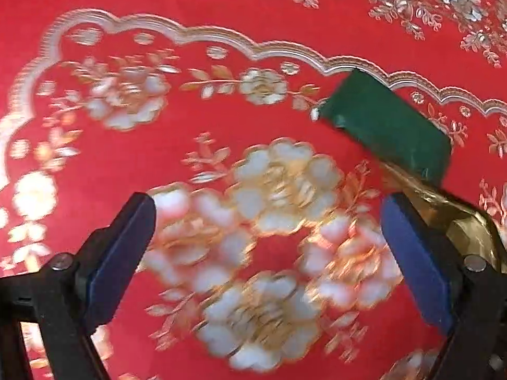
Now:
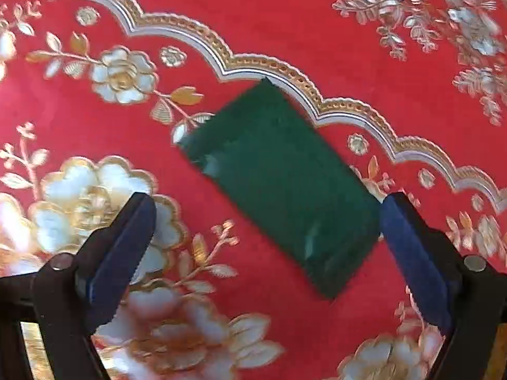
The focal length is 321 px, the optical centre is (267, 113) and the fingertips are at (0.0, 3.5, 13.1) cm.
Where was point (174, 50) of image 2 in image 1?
[289, 64]
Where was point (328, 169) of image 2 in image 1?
[409, 114]
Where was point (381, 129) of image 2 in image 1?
[427, 85]
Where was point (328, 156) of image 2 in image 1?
[405, 107]
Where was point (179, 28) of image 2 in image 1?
[285, 49]
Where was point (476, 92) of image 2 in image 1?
[478, 48]
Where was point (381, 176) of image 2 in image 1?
[437, 115]
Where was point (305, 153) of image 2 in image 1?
[393, 107]
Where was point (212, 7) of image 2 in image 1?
[298, 32]
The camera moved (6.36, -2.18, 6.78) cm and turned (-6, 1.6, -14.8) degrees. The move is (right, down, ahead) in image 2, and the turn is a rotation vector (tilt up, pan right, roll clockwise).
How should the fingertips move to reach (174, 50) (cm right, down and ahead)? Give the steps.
In image 1: (289, 64)
Lens distortion: small
Without the rotation = (289, 64) rotated by (6, -1.6, 14.8) degrees = (297, 36)
Shift in x = 297 - 174 = 123 px
Pixels from centre = 297 - 267 = 30 px
Depth = (focal length * move right - pixels from centre * move ahead) / shift = (321 * 6.36 - 30 * 6.78) / 123 = (2041.56 - 203.4) / 123 = 1838.16 / 123 = 14.9 cm
Right of the camera: about -4.5 cm
Down from the camera: about -3.1 cm
From the fingertips = (right, down, depth) - fingertips = (-4.5, -3.1, 14.9) - (0.0, 3.5, 13.1) = (-4.5, -6.6, 1.8) cm
If I closed now, would that point be between the fingertips? no
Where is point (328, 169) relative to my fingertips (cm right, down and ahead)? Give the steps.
In image 1: (409, 114)
Lens distortion: too large to triangulate
Depth by eye: about 14.1 cm
Right of the camera = (x - centre x) * depth / focal length = (328 - 267) * 14.1 / 321 = 2.7 cm
Down from the camera = (y - centre y) * depth / focal length = (169 - 113) * 14.1 / 321 = 2.5 cm
From the fingertips = (right, down, depth) - fingertips = (2.7, 2.5, 14.1) - (0.0, 3.5, 13.1) = (2.7, -1.0, 1.0) cm
If I closed now, would that point be between the fingertips? maybe
